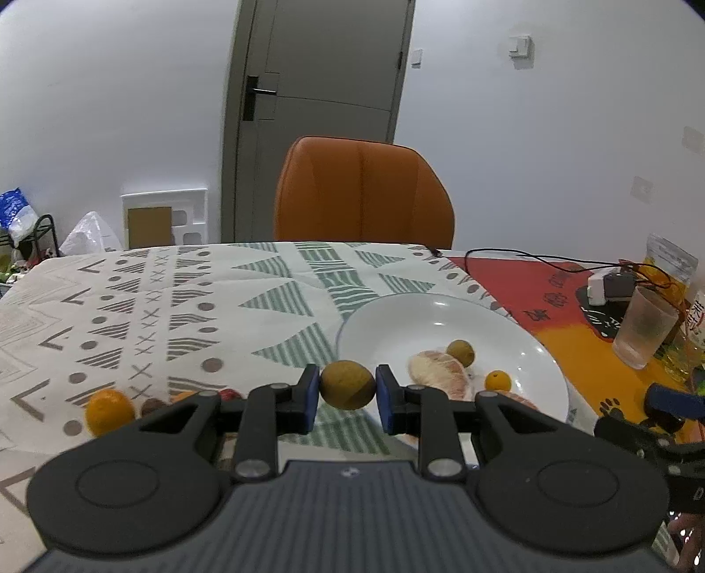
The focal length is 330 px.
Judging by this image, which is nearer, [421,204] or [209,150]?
[421,204]

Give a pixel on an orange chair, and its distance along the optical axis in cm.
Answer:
(364,194), 80.2 cm

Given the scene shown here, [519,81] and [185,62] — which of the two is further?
[185,62]

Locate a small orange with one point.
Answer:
[497, 381]

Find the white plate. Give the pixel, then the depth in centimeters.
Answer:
[397,318], 32.1 centimeters

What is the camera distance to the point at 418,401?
0.336ft

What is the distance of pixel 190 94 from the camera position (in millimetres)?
1219

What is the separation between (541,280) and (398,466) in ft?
2.043

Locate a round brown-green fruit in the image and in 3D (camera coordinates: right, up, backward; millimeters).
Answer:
(347, 385), at (-1, -37, -130)

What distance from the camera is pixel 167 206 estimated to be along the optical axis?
141.9 cm

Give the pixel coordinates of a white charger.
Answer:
(597,289)

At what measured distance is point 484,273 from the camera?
0.538m

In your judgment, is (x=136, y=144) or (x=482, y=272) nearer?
(x=482, y=272)

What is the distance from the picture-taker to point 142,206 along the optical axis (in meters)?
1.366

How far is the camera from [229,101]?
4.274ft

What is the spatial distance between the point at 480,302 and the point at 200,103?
1539 millimetres

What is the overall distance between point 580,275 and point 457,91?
0.963 metres

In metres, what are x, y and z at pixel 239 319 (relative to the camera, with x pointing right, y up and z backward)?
(-0.112, -0.025, -0.320)

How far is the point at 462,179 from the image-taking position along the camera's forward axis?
3.970 ft

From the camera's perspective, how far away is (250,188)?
1566 mm

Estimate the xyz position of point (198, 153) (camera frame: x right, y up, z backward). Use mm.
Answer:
(-744, 694, -1384)

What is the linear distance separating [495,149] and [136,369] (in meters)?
1.205
